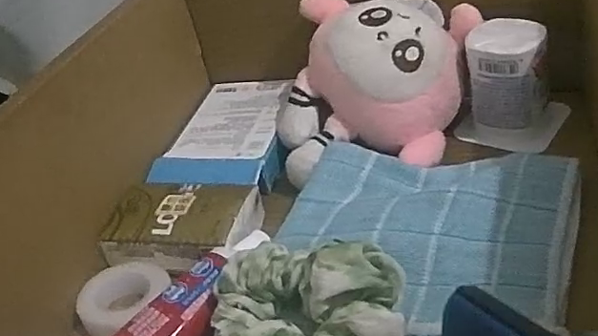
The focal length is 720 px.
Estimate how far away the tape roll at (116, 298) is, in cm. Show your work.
True size ≈ 4.9 cm
Opposite edges: (81, 325), (152, 262)
Size in pixels = √((152 - 81)² + (325 - 262)²) = 95 px
Depth = focal length × true size / size in pixels = 720 × 4.9 / 95 = 37.1 cm
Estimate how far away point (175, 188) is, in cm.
41.3
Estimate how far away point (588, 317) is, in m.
0.282
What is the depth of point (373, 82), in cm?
41.0
